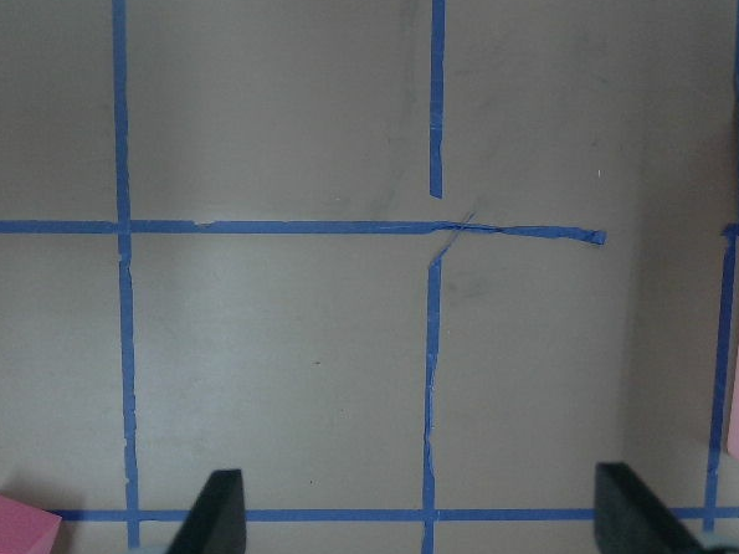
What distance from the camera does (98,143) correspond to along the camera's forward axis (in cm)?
44.2

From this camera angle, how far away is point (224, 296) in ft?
1.499

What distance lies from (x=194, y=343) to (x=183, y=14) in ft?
0.829

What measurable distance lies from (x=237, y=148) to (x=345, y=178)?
8.6 cm

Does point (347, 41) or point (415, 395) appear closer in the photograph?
point (347, 41)

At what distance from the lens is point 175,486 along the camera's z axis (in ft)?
1.555

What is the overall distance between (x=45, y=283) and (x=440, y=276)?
0.311 m

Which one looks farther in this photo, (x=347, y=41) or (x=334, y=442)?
(x=334, y=442)

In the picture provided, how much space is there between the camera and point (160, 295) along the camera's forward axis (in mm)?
456

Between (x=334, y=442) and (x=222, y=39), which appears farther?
(x=334, y=442)

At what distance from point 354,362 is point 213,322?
11.7cm

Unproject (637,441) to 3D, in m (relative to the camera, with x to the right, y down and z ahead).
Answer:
(0.222, 0.136, 0.476)

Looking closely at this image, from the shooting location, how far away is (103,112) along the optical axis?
17.32 inches

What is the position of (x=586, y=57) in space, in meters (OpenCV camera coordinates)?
(0.167, -0.169, 0.441)

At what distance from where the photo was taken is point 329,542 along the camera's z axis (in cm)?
48.1

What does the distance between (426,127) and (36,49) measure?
0.990ft

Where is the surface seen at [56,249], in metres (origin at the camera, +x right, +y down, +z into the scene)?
(-0.245, -0.022, 0.451)

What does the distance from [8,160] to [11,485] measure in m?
0.262

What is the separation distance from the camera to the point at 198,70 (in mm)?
437

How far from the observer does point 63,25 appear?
1.418ft

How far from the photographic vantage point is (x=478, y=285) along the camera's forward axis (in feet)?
1.507
